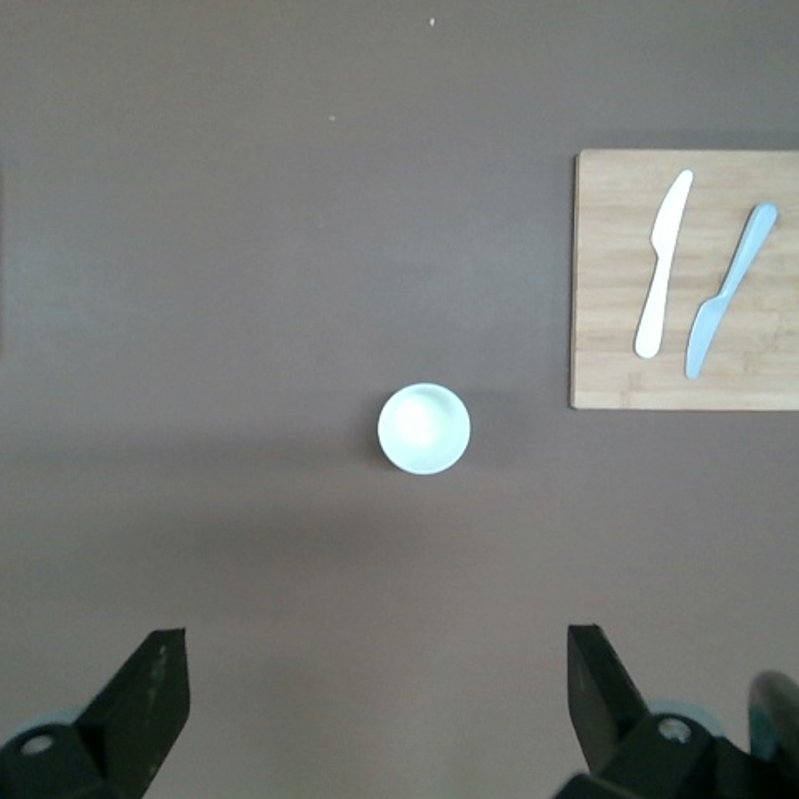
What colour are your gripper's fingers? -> Black
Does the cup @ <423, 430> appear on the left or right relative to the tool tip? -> Should be right.
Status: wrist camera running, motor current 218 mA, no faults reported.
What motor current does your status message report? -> The reported motor current is 218 mA.
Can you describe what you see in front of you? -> I'm looking down at a plain grey-brown surface with a small, round, pale dish or cup near the middle. On the right is a light wooden board with two knives lying on it, one white and one light blue. Dark gripper fingers show at the bottom corners of the view.
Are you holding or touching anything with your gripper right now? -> No, my gripper is open and isn't holding or touching anything.
